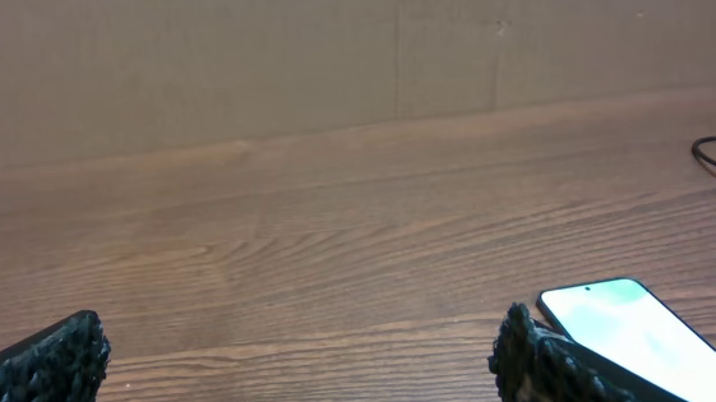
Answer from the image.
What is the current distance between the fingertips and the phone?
0.278 m
